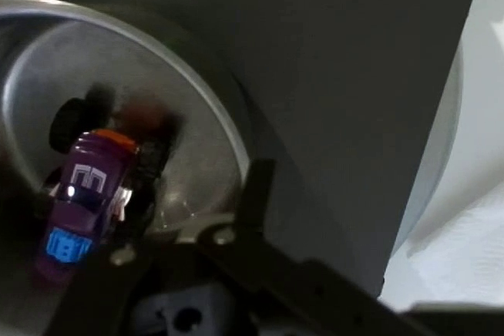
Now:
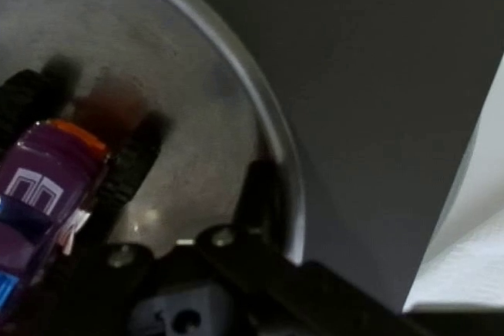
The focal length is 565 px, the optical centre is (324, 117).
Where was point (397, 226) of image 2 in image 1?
[379, 188]
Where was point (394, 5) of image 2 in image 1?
[365, 19]
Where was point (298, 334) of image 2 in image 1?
on the gripper
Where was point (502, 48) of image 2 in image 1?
[451, 48]
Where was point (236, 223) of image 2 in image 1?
on the gripper
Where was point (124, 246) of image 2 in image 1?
on the gripper
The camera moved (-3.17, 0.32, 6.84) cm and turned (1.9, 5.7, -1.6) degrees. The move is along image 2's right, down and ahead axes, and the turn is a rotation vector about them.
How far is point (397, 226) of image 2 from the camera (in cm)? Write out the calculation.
Match in image 1: (379, 188)
Lens distortion: small
With the camera's turn undone = (379, 188) rotated by (-1.9, -5.7, 1.6) degrees = (320, 207)
Shift in x = 320 − 397 = -77 px
Pixels from centre = 320 − 324 = -4 px
Depth = (focal length × move right − pixels from centre × move ahead) / shift = (565 × (-3.17) − (-4) × 6.84) / (-77) = (-1791.05 − (-27.36)) / (-77) = -1763.69 / (-77) = 22.9 cm
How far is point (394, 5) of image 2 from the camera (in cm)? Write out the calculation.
Match in image 1: (365, 19)
Lens distortion: small
With the camera's turn undone = (365, 19) rotated by (-1.9, -5.7, 1.6) degrees = (311, 39)
Shift in x = 311 − 394 = -83 px
Pixels from centre = 311 − 324 = -13 px
Depth = (focal length × move right − pixels from centre × move ahead) / shift = (565 × (-3.17) − (-13) × 6.84) / (-83) = (-1791.05 − (-88.92)) / (-83) = -1702.13 / (-83) = 20.5 cm
